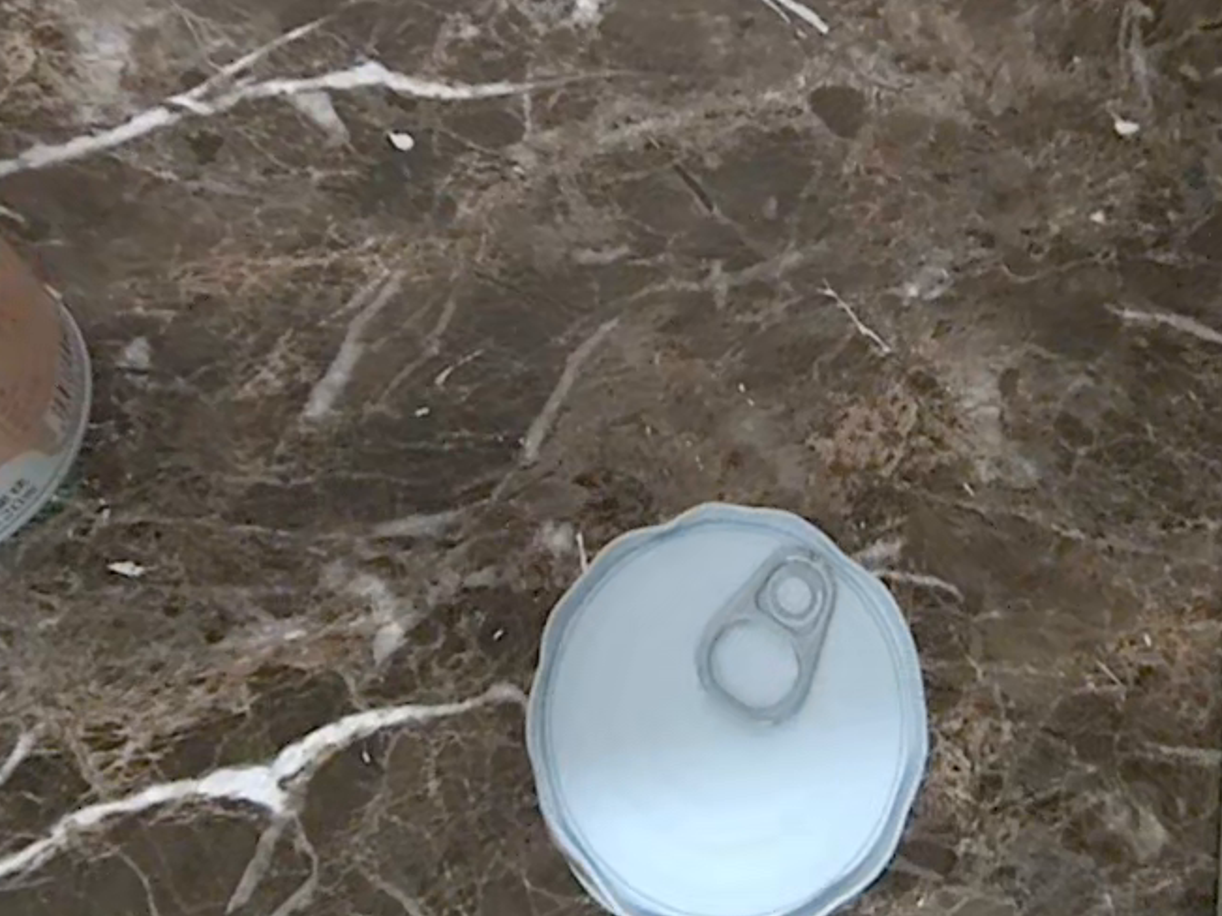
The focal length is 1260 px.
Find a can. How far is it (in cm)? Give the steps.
Position in the image: (725, 731)
Edges: (530, 755), (924, 699)
Apparent size = √((924 − 530)² + (755 − 699)²) = 398 px
True size ≈ 7.4 cm
Distance from the camera = focal length × true size ÷ apparent size = 1260 × 7.4 ÷ 398 = 23.4 cm
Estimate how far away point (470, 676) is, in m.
0.290
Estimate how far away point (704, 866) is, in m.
0.225
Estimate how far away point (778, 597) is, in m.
0.245
